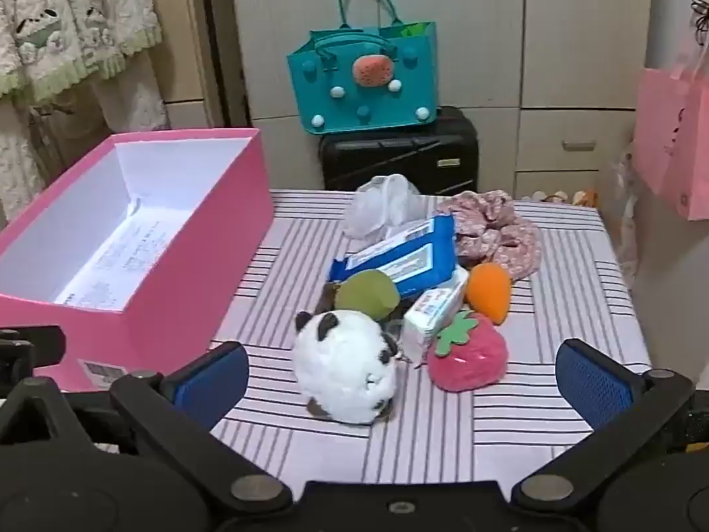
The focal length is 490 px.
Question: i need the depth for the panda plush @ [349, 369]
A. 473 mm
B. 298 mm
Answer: B

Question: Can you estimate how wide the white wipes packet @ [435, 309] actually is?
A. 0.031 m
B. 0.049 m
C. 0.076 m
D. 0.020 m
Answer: A

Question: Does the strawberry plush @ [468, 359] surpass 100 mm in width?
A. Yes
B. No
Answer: B

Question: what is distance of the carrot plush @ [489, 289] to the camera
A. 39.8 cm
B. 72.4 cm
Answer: A

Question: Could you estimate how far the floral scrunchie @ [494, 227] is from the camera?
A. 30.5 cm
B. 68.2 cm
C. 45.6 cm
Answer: C

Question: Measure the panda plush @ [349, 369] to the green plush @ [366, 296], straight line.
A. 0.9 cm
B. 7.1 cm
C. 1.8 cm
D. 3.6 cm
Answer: B

